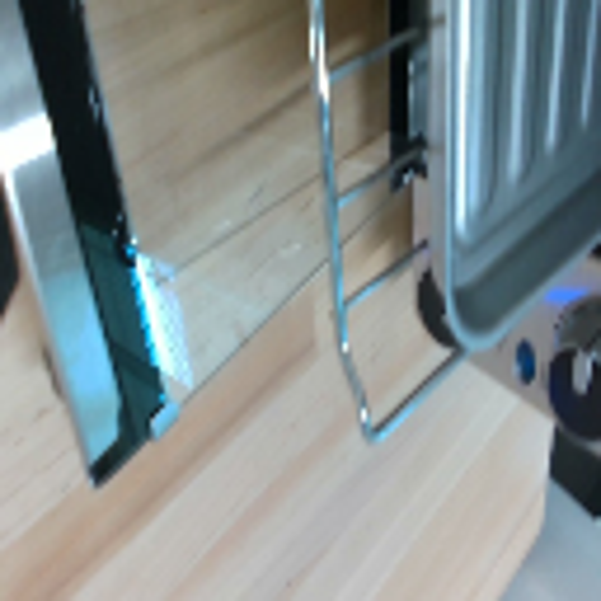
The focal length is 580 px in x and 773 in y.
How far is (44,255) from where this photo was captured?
6.15 inches

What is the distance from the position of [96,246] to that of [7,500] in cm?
9.1

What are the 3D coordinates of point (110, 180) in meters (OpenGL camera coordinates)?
(-0.054, 0.025, -0.164)

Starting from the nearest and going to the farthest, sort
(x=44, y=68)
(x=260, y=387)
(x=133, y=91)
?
(x=44, y=68) < (x=133, y=91) < (x=260, y=387)

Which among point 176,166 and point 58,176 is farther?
point 176,166

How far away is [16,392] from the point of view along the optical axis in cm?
20.1

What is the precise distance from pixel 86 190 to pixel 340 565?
27.6 cm

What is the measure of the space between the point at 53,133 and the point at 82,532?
0.14 meters

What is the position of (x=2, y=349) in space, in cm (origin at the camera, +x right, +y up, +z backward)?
(-9.9, -1.3, -19.4)

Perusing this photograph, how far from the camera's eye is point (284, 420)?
0.30m

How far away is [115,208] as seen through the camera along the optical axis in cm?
16.7

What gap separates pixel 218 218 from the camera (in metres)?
0.24

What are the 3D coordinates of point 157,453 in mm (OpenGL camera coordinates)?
(-62, -50, -251)

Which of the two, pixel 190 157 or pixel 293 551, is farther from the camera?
pixel 293 551

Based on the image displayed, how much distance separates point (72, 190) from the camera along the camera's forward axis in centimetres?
15.7

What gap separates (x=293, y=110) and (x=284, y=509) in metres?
0.17

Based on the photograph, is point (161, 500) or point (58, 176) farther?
point (161, 500)

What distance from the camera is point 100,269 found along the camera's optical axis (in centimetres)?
16.9

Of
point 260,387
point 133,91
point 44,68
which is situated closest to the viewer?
point 44,68

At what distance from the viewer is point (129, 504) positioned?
248 millimetres

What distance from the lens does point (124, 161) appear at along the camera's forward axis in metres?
0.20

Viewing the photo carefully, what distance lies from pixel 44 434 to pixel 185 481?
0.07 meters

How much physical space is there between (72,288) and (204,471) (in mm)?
127
